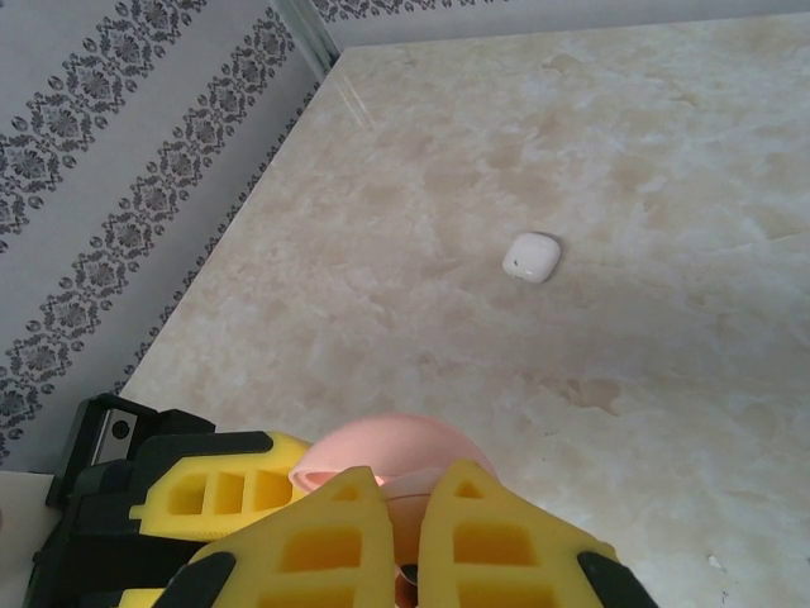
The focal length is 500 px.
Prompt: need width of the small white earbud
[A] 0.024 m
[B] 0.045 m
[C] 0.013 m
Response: [B]

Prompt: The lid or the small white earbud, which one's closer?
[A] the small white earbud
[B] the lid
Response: [B]

